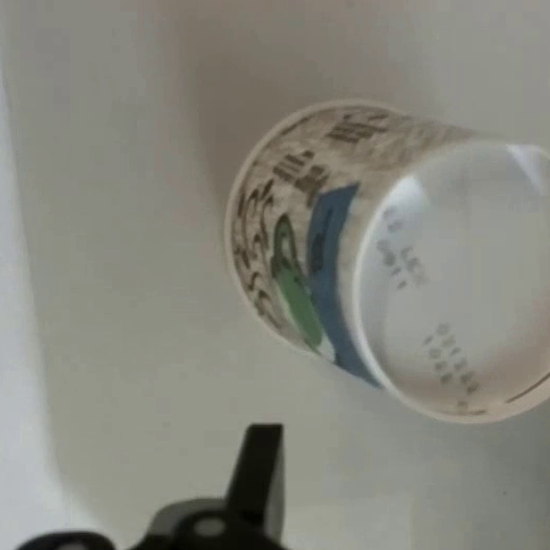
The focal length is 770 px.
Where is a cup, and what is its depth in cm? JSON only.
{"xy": [479, 278], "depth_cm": 15.5}
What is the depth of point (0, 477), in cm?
26.1
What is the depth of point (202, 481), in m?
0.279
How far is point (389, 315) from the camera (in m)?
0.152
